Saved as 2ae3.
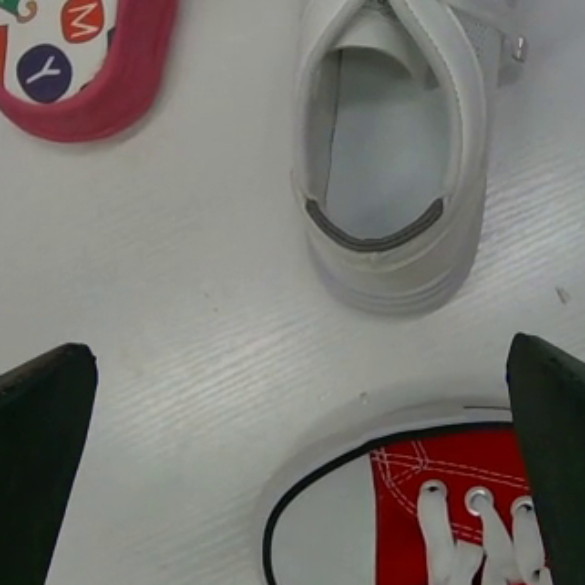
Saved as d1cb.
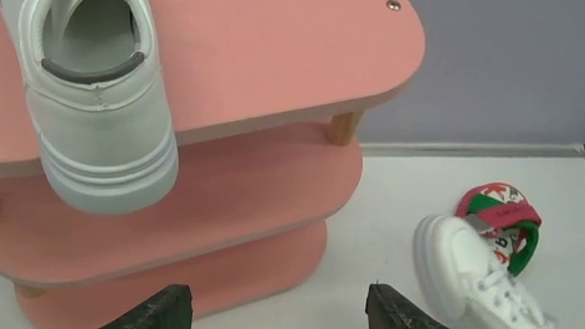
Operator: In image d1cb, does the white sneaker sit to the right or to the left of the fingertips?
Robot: left
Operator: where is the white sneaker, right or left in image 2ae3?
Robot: right
